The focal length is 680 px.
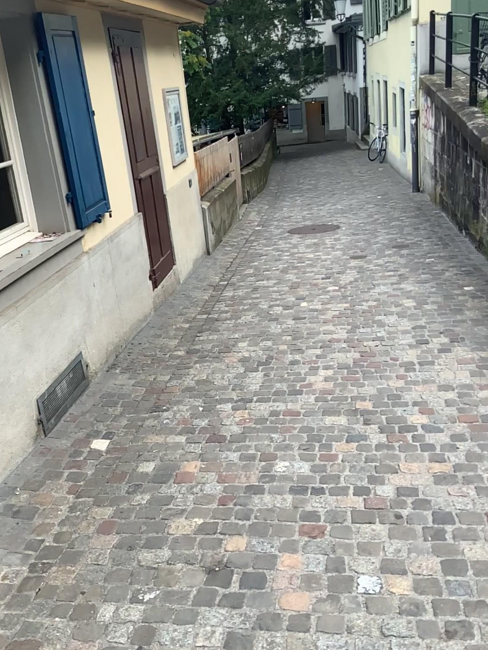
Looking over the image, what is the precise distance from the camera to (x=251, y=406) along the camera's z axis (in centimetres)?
383

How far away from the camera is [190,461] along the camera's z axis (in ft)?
10.8

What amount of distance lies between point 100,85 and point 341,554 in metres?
3.76

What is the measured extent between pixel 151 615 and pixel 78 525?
0.68 metres

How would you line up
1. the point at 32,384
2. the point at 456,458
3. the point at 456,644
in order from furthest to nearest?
the point at 32,384 > the point at 456,458 > the point at 456,644

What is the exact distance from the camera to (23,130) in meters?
3.94

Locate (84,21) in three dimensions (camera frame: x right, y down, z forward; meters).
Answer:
(-1.09, -2.07, 4.59)

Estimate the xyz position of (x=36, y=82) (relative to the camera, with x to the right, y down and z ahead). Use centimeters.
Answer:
(-120, -140, 390)

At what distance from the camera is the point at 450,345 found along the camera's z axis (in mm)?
4403

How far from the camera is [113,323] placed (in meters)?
4.80

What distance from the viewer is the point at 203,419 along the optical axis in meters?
3.73

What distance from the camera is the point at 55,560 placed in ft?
8.54

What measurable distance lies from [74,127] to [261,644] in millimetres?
3401

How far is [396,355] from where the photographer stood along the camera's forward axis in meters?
4.35

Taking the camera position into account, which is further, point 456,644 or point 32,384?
point 32,384

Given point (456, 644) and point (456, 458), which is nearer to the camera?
point (456, 644)

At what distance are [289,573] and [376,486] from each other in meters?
0.66

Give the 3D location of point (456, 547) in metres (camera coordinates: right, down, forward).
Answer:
(0.76, 0.79, 2.45)

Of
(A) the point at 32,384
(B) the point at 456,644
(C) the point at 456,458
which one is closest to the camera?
(B) the point at 456,644

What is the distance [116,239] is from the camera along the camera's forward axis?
16.3 feet

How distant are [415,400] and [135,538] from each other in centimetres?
174

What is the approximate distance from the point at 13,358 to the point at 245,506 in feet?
4.50
